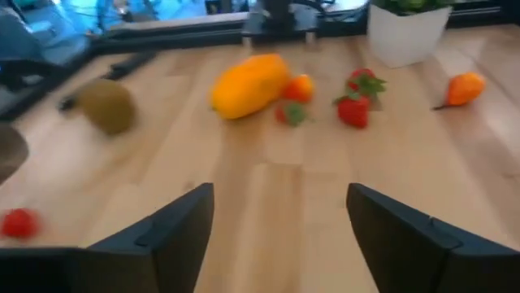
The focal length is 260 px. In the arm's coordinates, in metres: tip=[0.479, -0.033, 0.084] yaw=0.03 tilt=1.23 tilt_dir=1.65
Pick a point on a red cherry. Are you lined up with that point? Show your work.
Red cherry: at (20, 227)
Spot straight below the gripper: (297, 291)
Offset right in the image ≈ -0.231 m
Offset up in the image ≈ 0.058 m
Image right, in the arm's axes = (cos(yaw), sin(yaw)) = (cos(0.03), sin(0.03)) = (1.000, 0.030)
Image up, in the arm's axes = (-sin(yaw), cos(yaw)) = (-0.030, 1.000)
Move = offset right · image right + offset up · image up = -0.231 · (1.000, 0.030) + 0.058 · (-0.030, 1.000) = (-0.233, 0.051) m
Target = tip + move = (0.479, -0.033) + (-0.233, 0.051) = (0.246, 0.018) m
Distance to move = √((-0.233)² + 0.051²) = 0.239 m
Lined up (within 0.02 m)? 0.239 ≥ 0.02, so no
